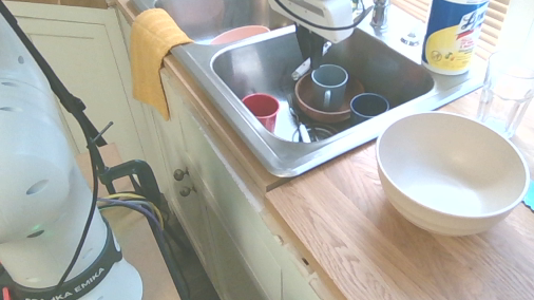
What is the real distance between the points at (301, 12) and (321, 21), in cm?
5.5
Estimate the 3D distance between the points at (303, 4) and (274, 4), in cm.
9.5
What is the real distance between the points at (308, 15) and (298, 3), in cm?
3.0
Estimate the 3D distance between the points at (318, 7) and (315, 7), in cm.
0.9
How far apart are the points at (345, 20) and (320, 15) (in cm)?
4.4
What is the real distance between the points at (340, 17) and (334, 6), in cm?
2.1
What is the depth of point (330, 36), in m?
0.68
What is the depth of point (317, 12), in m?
0.68
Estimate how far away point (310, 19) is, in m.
0.70
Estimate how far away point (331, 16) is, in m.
0.64
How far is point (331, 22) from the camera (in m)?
0.65
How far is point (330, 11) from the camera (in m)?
0.64
